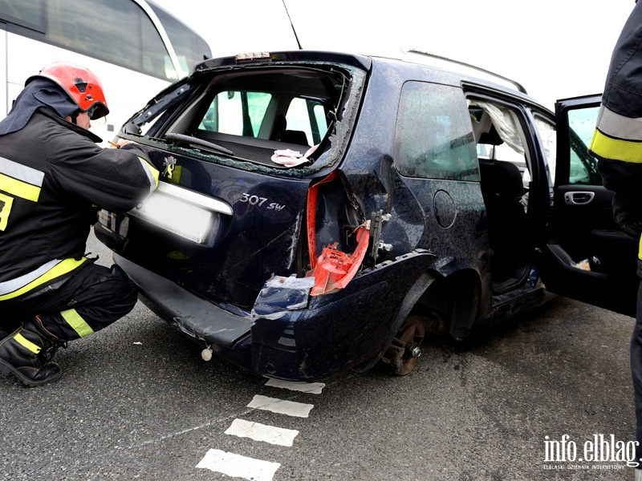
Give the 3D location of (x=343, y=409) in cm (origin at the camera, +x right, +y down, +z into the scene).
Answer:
(10, 80, 233)

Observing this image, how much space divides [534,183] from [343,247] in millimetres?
1938

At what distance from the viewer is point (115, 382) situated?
2361 mm

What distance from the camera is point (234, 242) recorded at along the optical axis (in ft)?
6.70

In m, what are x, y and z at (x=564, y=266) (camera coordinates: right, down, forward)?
(1.43, 0.15, 2.92)

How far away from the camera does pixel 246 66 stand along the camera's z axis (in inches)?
98.9

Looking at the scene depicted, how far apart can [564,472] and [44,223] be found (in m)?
2.48

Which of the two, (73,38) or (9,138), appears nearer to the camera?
(9,138)

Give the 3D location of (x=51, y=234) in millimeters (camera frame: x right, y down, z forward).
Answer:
(-1224, -28, 2209)

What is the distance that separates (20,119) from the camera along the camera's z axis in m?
2.15

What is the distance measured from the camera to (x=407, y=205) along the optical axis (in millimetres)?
2146

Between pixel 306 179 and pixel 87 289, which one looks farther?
pixel 87 289

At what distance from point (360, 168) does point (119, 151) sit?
3.49 ft

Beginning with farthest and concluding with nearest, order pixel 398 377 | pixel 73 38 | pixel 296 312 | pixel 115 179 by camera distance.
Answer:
pixel 73 38 > pixel 398 377 > pixel 115 179 > pixel 296 312

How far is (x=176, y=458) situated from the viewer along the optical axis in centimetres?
187

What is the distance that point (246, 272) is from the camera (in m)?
2.04

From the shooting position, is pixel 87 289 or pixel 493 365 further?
pixel 493 365

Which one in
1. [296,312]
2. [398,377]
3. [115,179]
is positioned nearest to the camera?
[296,312]

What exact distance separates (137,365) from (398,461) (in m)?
1.40

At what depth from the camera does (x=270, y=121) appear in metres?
3.36

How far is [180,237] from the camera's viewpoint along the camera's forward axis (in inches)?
86.2

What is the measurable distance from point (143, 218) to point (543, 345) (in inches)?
105

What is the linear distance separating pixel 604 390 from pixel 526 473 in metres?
1.07
